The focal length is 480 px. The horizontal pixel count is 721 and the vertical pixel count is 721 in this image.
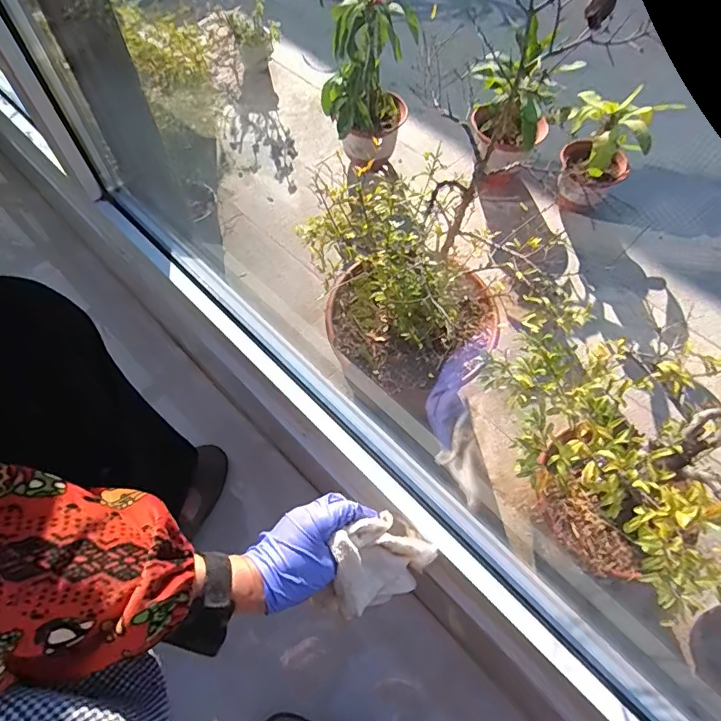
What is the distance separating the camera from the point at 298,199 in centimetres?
145.5

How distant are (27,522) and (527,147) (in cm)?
151.9

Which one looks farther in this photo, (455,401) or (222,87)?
(222,87)

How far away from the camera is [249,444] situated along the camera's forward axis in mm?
936

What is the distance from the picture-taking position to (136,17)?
3.372ft

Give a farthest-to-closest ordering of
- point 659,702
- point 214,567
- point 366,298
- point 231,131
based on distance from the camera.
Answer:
point 231,131 → point 366,298 → point 659,702 → point 214,567

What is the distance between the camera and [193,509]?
28.37 inches

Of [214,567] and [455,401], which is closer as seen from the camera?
[214,567]

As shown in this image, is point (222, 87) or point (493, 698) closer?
point (493, 698)

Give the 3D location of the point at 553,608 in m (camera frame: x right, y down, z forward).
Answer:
(0.197, 0.254, 0.488)

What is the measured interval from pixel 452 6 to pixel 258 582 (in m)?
2.741

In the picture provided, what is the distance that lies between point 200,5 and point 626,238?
174.3cm

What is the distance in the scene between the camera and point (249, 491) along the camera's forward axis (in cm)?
92.0

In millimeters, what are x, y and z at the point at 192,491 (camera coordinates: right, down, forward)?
(-257, 200, 729)

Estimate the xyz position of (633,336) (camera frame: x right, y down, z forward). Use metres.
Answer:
(0.726, -0.063, 1.271)

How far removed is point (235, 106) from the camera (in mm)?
1609

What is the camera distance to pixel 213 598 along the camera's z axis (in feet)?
1.245

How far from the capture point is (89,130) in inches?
48.50

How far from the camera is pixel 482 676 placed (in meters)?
1.018

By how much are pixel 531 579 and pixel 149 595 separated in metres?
0.374

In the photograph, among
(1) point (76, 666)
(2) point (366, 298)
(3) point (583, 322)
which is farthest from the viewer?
(3) point (583, 322)

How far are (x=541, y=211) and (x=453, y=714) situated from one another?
4.417 ft

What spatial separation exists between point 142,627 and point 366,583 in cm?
21.3
